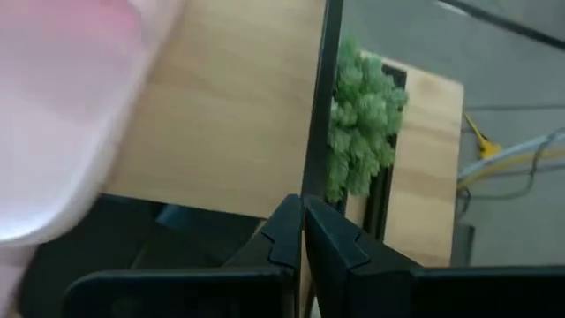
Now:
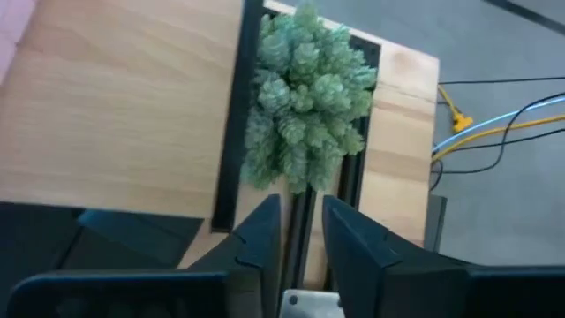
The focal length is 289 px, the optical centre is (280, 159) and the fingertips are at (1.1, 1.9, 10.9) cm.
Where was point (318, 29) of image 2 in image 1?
[358, 57]
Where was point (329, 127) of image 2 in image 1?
[369, 140]
